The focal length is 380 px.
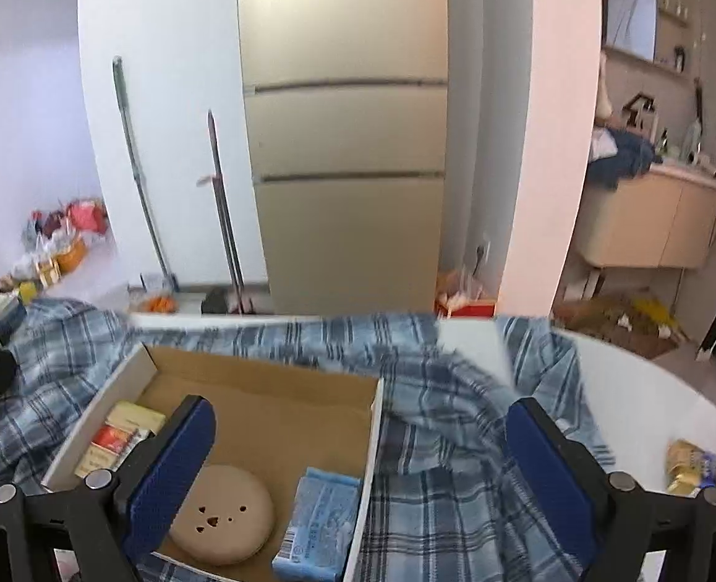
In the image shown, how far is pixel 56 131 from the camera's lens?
7.062 feet

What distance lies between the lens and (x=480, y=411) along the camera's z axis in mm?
278

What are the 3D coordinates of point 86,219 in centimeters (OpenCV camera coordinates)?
(-205.3, -54.6, 230.2)

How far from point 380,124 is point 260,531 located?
906mm

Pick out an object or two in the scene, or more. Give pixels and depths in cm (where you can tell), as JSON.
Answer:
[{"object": "blue tissue pack", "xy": [319, 524], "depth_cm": 21.1}, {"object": "shallow cardboard box", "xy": [366, 462]}, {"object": "gold packet", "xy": [699, 468]}, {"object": "blue plaid cloth", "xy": [458, 505], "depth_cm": 24.3}, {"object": "white round table", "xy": [668, 406], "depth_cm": 29.6}]

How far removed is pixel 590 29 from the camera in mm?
758

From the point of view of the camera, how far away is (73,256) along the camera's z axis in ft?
6.784

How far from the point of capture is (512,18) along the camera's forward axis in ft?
2.929

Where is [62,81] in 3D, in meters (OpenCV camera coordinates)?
(-2.421, -1.724, 2.036)

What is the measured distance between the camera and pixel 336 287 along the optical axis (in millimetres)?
1169

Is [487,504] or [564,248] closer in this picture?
[487,504]

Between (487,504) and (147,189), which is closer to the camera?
(487,504)

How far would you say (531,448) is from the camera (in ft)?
0.289

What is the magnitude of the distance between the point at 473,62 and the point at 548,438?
152.7cm

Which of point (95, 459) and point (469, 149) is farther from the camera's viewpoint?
point (469, 149)

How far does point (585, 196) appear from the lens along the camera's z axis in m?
1.139

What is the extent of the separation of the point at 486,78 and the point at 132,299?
195.3 centimetres
